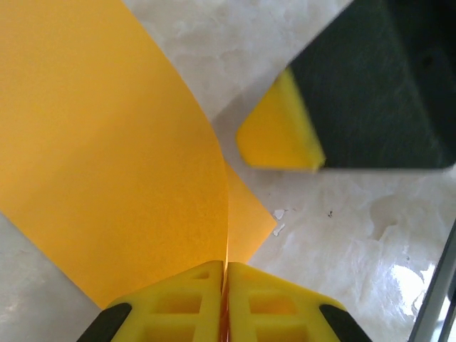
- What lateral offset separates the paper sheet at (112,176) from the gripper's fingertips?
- Left by 5.7 centimetres
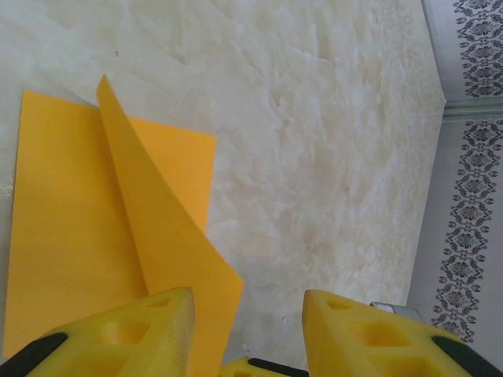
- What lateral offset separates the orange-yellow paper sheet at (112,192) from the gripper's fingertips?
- Left by 6.3 centimetres
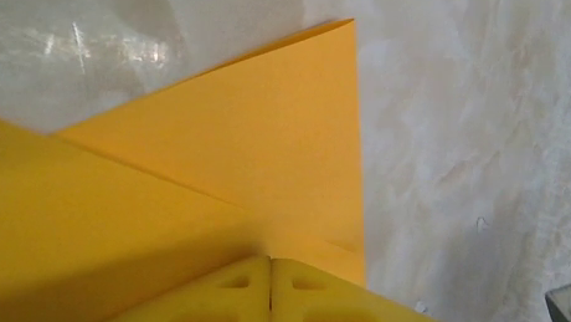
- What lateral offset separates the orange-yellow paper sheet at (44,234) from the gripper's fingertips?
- Left by 3.0 centimetres
